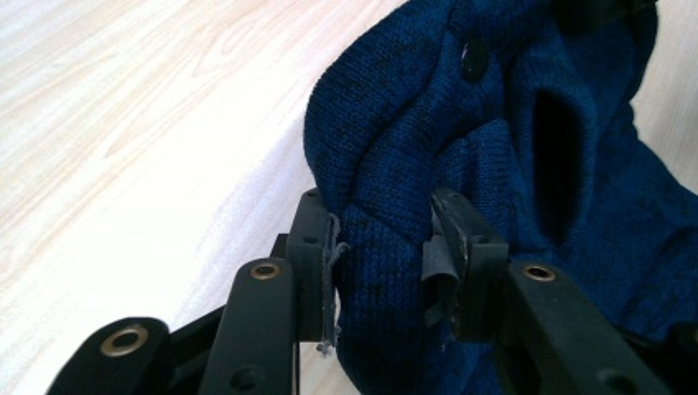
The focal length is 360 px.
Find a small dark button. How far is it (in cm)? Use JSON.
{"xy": [473, 55], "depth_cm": 9.7}
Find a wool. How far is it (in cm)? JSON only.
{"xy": [387, 272], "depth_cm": 8.5}
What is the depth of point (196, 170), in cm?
21.2
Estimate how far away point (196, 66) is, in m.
0.239
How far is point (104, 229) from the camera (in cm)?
19.4
